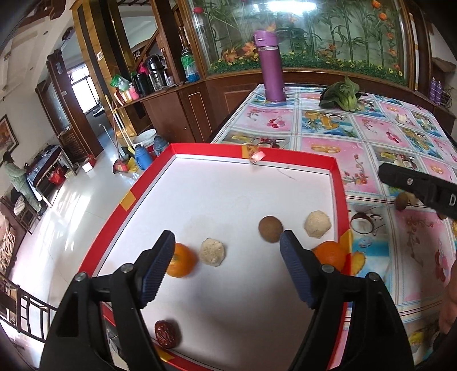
**Which is more close to camera, the brown round fruit or the purple flask?**
The brown round fruit.

**Distance from camera: which is greater, the pale rough ball or the red-rimmed white tray?**
The red-rimmed white tray.

**Give an estimate of the distance between the leafy green vegetable at (344,95) and the pale rough ball at (211,252).**
0.458 meters.

**the pale rough ball how wide**
0.024 meters.

**Measure the purple flask at (271,68) to the brown round fruit at (270,229), straight line.**
0.443 meters.

